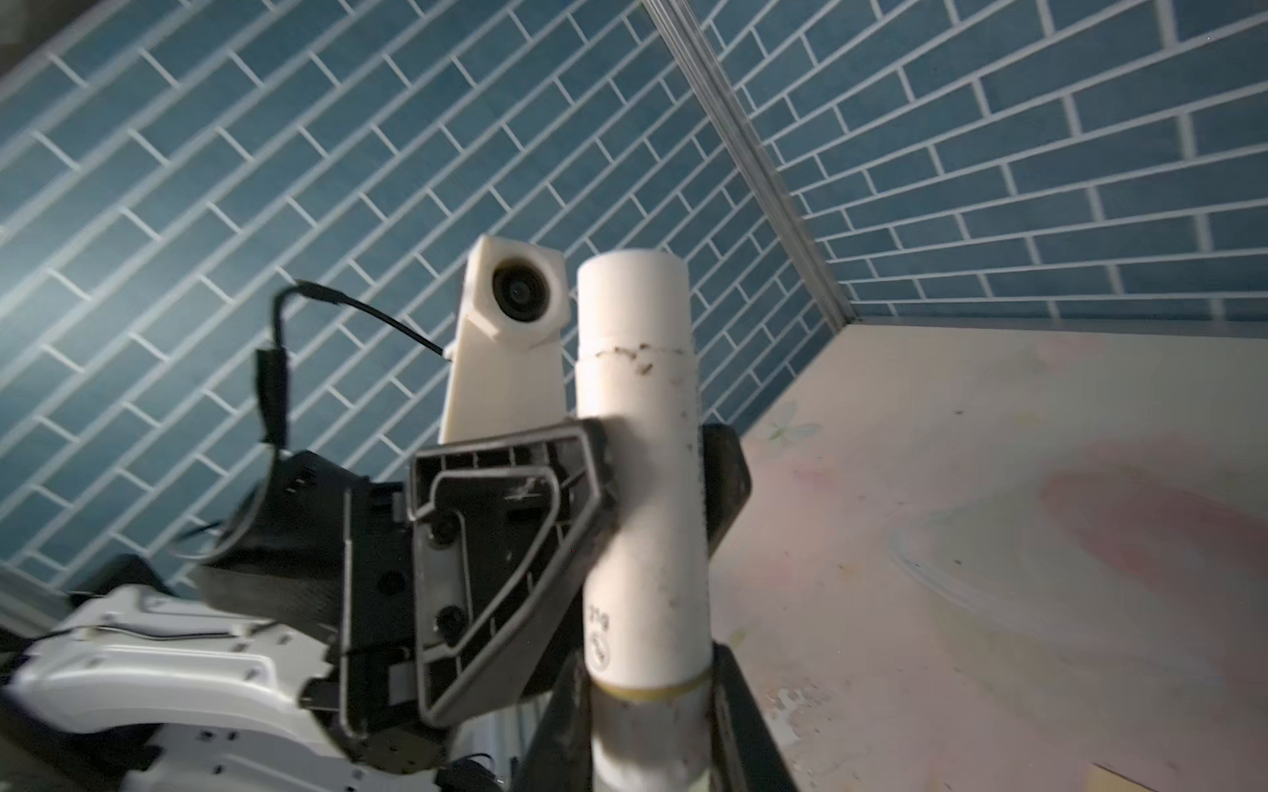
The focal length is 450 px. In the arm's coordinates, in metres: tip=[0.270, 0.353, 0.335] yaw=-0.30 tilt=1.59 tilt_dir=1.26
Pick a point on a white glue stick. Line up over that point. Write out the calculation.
White glue stick: pixel (649, 647)
Going straight down, the gripper lands at: (640, 670)
Offset right in the picture ≈ 0.012 m
Offset up in the picture ≈ -0.009 m (measured in the arm's xy plane; from this camera angle, the point appears above the landing spot)
Picture right, in the arm's axes = (cos(yaw), sin(yaw)) = (cos(-0.30), sin(-0.30)) = (0.955, -0.296)
Picture up, in the arm's axes = (-sin(yaw), cos(yaw)) = (0.296, 0.955)
Move = offset right × picture right + offset up × picture up = 0.012 × (0.955, -0.296) + (-0.009) × (0.296, 0.955) = (0.009, -0.012) m
New position = tip + move = (0.270, 0.353) + (0.009, -0.012) = (0.279, 0.341) m
Distance to move = √(0.009² + (-0.012)²) = 0.015 m
Lined up to begin with (within 0.02 m)? 0.015 < 0.02, so yes
